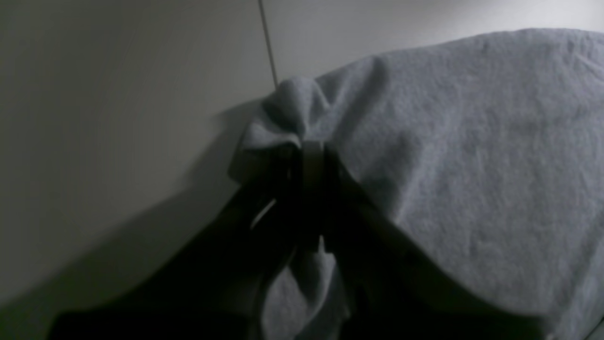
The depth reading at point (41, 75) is 3.8 in.
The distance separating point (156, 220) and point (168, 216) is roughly 0.2 in.
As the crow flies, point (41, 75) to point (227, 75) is 2.8 in.
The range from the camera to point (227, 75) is 4.6 in.
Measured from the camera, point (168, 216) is 4.3 in away.
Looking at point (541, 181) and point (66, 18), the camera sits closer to point (66, 18).
